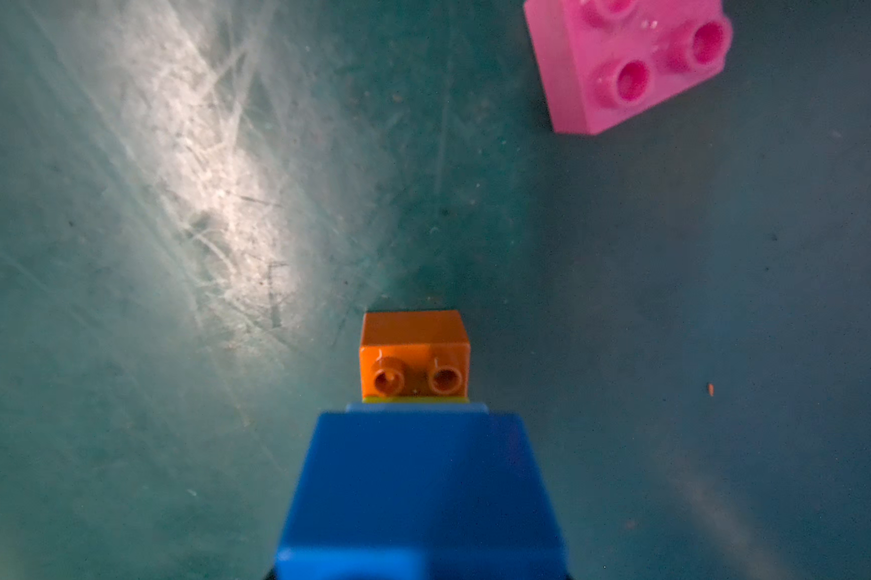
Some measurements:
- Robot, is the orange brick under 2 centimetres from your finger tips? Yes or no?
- no
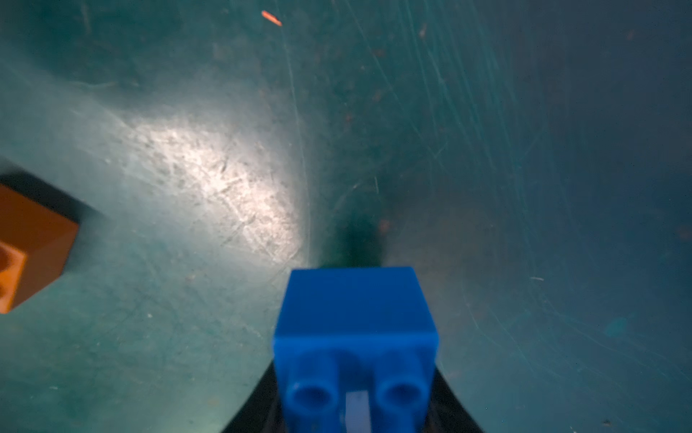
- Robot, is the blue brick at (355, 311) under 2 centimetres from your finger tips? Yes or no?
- no
